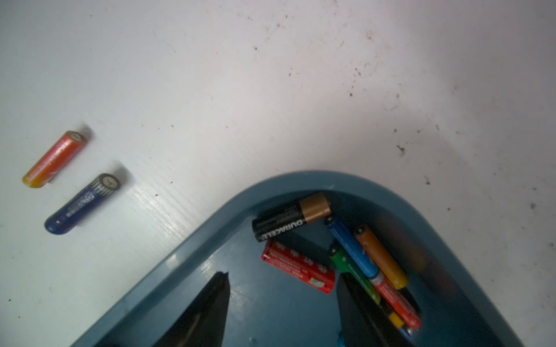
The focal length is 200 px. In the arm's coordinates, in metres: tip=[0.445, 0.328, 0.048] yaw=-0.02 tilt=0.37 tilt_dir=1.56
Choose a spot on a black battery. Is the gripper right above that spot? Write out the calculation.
Black battery: at (290, 217)
Going straight down, the gripper lands at: (279, 256)
Offset right in the picture ≈ 0.007 m
Offset up in the picture ≈ 0.023 m
Picture right, in the arm's axes = (cos(yaw), sin(yaw)) = (cos(-0.02), sin(-0.02)) = (1.000, -0.020)
Picture up, in the arm's axes = (-sin(yaw), cos(yaw)) = (0.020, 1.000)
Move = offset right × picture right + offset up × picture up = 0.007 × (1.000, -0.020) + 0.023 × (0.020, 1.000) = (0.007, 0.023) m
Target = tip + move = (0.445, 0.328) + (0.007, 0.023) = (0.452, 0.351) m
Distance to move = √(0.007² + 0.023²) = 0.024 m
Lined up (within 0.02 m)? 0.024 ≥ 0.02, so no
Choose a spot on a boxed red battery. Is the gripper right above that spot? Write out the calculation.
Boxed red battery: at (297, 267)
Going straight down, the gripper lands at: (279, 256)
Offset right in the picture ≈ 0.011 m
Offset up in the picture ≈ -0.007 m
Picture right, in the arm's axes = (cos(yaw), sin(yaw)) = (cos(-0.02), sin(-0.02)) = (1.000, -0.020)
Picture up, in the arm's axes = (-sin(yaw), cos(yaw)) = (0.020, 1.000)
Move = offset right × picture right + offset up × picture up = 0.011 × (1.000, -0.020) + (-0.007) × (0.020, 1.000) = (0.011, -0.007) m
Target = tip + move = (0.445, 0.328) + (0.011, -0.007) = (0.456, 0.321) m
Distance to move = √(0.011² + (-0.007)²) = 0.013 m
Lined up (within 0.02 m)? 0.013 < 0.02, so yes
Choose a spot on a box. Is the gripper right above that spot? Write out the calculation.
Box: at (192, 240)
Going straight down, the gripper lands at: (279, 256)
Offset right in the picture ≈ -0.030 m
Offset up in the picture ≈ 0.031 m
Picture right, in the arm's axes = (cos(yaw), sin(yaw)) = (cos(-0.02), sin(-0.02)) = (1.000, -0.020)
Picture up, in the arm's axes = (-sin(yaw), cos(yaw)) = (0.020, 1.000)
Move = offset right × picture right + offset up × picture up = -0.030 × (1.000, -0.020) + 0.031 × (0.020, 1.000) = (-0.029, 0.032) m
Target = tip + move = (0.445, 0.328) + (-0.029, 0.032) = (0.416, 0.360) m
Distance to move = √((-0.029)² + 0.032²) = 0.043 m
Lined up (within 0.02 m)? 0.043 ≥ 0.02, so no
